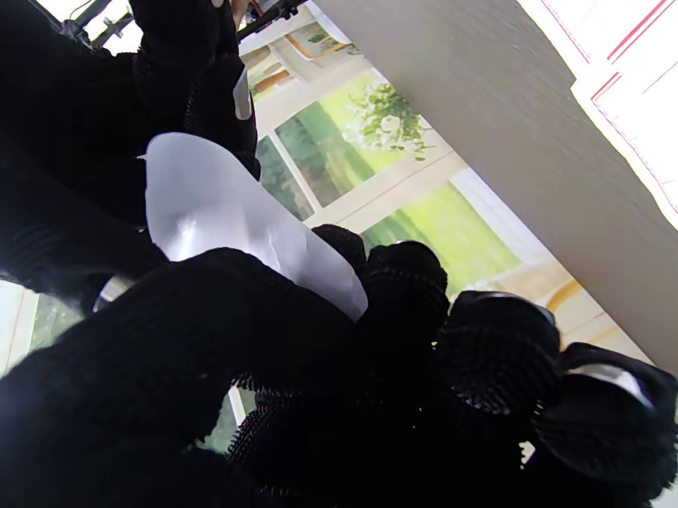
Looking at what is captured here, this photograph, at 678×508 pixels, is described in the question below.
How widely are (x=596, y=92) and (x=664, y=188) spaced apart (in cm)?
7.0

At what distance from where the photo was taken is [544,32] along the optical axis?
248 mm

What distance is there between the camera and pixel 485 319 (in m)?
0.075

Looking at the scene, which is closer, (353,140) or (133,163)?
(133,163)

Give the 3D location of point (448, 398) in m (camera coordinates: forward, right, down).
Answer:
(0.083, 0.024, 0.032)

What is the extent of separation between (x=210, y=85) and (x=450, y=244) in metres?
0.405

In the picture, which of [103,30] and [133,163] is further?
[103,30]

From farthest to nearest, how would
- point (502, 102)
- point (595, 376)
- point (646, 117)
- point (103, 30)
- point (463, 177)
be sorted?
point (103, 30) > point (463, 177) > point (502, 102) > point (646, 117) > point (595, 376)

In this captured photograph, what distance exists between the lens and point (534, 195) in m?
0.412

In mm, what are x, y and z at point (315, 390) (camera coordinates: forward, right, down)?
(89, -5, 32)

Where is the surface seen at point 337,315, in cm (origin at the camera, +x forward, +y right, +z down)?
(9.2, 0.0, 1.5)

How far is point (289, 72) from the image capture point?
0.815 m

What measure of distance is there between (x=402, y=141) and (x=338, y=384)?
0.561 metres

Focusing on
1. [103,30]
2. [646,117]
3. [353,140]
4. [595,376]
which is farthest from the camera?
[103,30]

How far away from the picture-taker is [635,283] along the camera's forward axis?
325 millimetres

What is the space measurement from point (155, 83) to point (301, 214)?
48.0cm

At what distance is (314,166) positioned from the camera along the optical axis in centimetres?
63.5

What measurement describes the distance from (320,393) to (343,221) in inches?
18.71

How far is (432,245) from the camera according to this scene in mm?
496

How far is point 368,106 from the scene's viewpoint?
2.211ft

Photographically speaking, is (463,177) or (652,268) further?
(463,177)

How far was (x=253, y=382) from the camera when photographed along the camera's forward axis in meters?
0.083

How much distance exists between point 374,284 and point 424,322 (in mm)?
16
